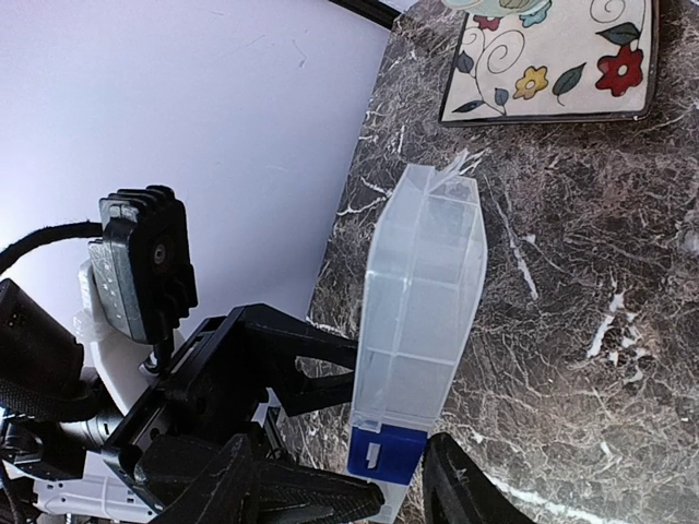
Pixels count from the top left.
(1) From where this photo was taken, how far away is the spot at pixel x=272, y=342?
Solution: 17.7 centimetres
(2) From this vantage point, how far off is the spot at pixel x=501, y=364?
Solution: 22.6 centimetres
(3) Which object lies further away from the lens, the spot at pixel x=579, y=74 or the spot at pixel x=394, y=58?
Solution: The spot at pixel x=394, y=58
